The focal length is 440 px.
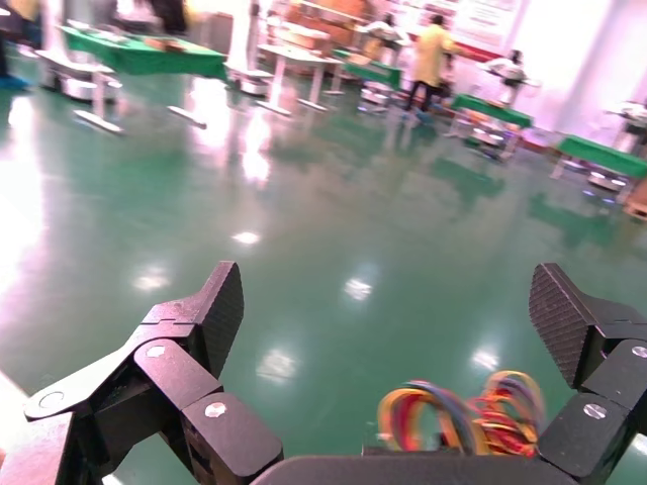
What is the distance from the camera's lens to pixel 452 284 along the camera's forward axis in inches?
98.53

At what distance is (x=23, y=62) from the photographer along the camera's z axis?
15.548 feet

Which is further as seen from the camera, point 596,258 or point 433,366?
point 596,258

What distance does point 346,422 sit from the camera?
5.208ft

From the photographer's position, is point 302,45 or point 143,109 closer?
point 143,109

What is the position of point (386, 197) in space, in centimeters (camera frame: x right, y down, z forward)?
(49.8, -35.1, 343.0)

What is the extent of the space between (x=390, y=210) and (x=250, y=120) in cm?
200.0

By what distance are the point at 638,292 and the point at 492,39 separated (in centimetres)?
388.5

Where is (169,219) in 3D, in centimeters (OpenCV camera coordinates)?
(-87.0, -12.8, 257.5)

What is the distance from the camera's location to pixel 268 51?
5510mm

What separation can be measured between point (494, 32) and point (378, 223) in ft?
12.619

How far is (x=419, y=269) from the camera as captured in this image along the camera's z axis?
2.577m

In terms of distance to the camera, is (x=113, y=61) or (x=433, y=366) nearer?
(x=433, y=366)

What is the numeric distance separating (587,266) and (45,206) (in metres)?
3.423

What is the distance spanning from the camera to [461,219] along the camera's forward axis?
3.296m

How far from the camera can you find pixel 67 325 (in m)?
1.765

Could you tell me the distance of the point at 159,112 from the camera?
165.12 inches

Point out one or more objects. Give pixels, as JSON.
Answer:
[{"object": "wires", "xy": [460, 418]}]
